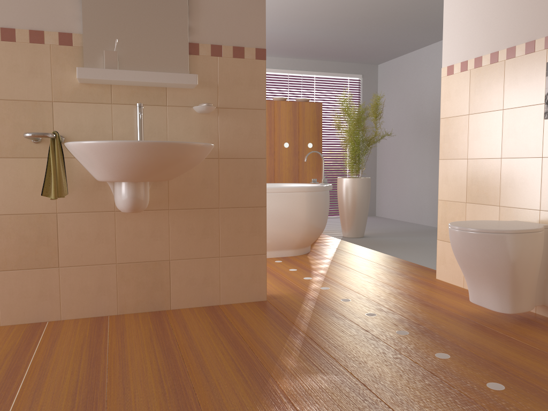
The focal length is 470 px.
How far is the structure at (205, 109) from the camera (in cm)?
245.2
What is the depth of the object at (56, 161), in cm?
213.8
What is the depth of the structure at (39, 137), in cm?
211.4
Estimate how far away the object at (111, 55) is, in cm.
226.2
